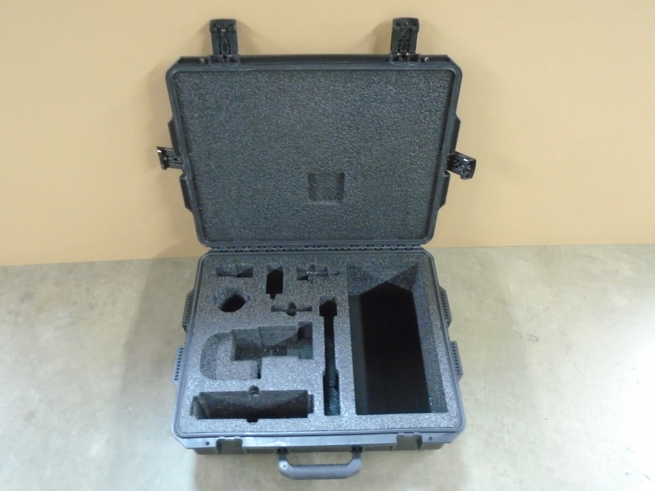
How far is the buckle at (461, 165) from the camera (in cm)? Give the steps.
Edge pixels: (447, 160), (474, 171)
Actual size ≈ 6.5 cm
Size in the image = √((474 - 447)² + (171 - 160)²) = 29 px
Focal length ≈ 490 px
Distance = focal length × actual size / size in the image = 490 × 6.5 / 29 = 109.8 cm
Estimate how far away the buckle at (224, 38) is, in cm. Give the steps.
Edge pixels: (222, 19), (225, 62)
Actual size ≈ 8.3 cm
Size in the image = √((225 - 222)² + (62 - 19)²) = 43 px
Distance = focal length × actual size / size in the image = 490 × 8.3 / 43 = 94.6 cm
